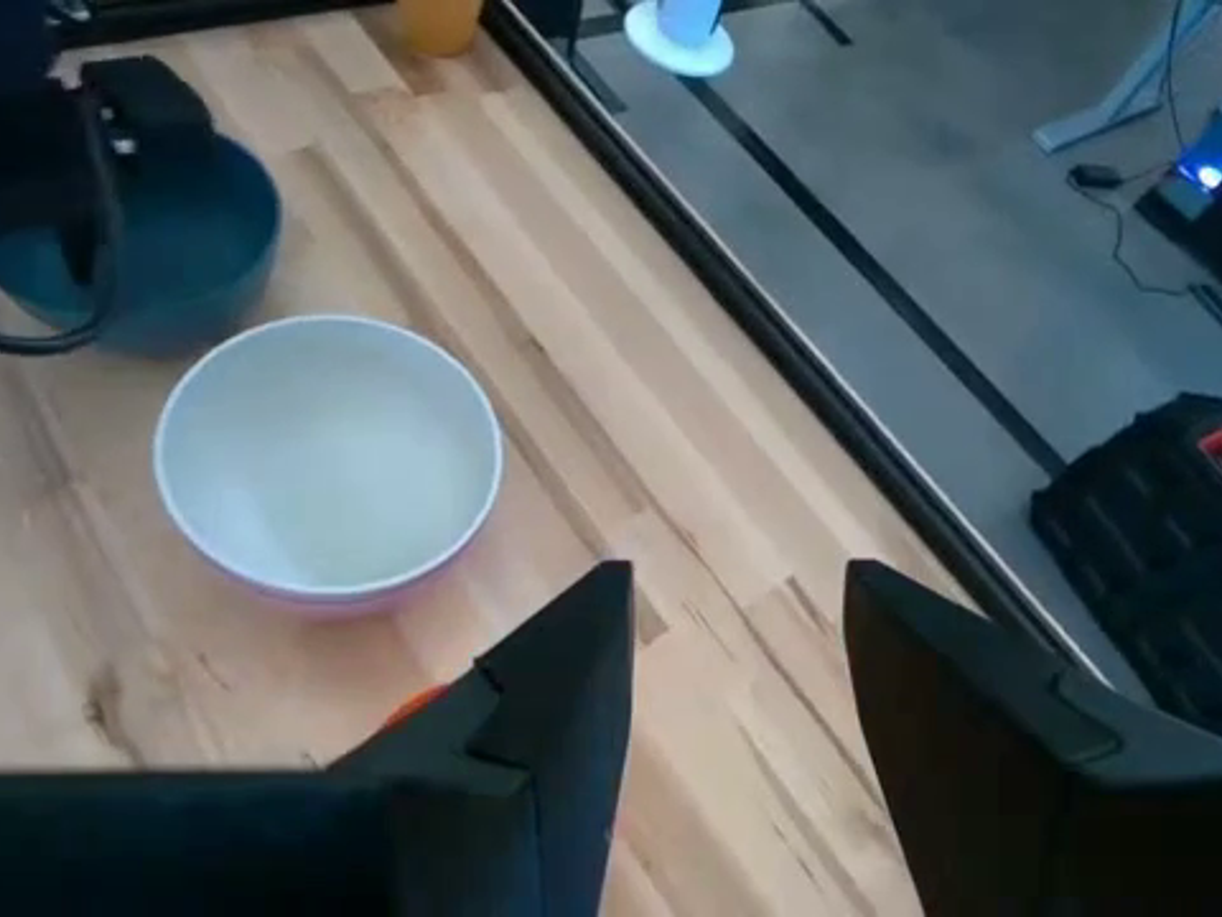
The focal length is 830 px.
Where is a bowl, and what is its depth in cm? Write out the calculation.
Position in the image: (329, 434)
Opposite edges: (219, 564), (437, 346)
Span in the image = sqrt((437 - 219)^2 + (564 - 346)^2) = 308 px
Real span ≈ 14.8 cm
Depth = focal length * real span / span in the image = 830 * 14.8 / 308 = 39.9 cm
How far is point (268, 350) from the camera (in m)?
0.409
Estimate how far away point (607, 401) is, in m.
0.543
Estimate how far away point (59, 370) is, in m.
0.452
